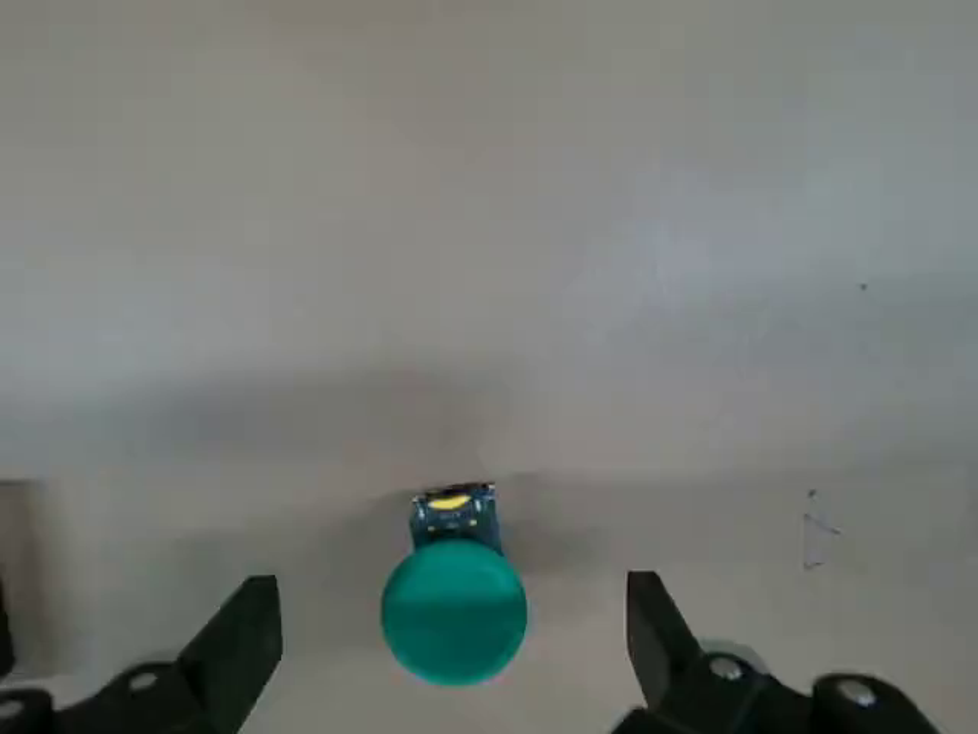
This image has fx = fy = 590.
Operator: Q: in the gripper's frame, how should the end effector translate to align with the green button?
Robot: 1 millimeter to the left, then 8 millimeters down
